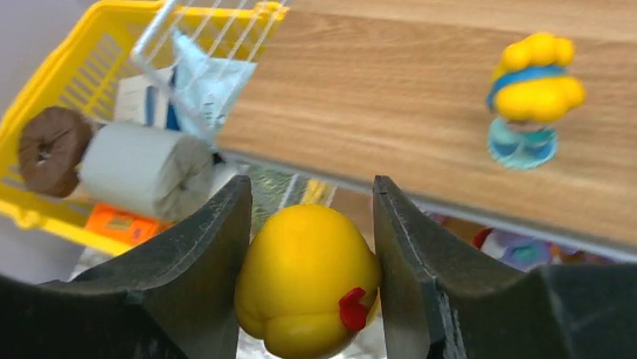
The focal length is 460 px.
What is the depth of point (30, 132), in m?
0.571
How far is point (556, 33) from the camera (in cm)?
21.4
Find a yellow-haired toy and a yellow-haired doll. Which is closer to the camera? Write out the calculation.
Yellow-haired toy: pixel (309, 281), depth ≈ 10.7 cm
Yellow-haired doll: pixel (532, 91), depth ≈ 14.7 cm
Compare the depths: 10.7 < 14.7
Closer to the camera: yellow-haired toy
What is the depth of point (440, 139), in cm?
20.0
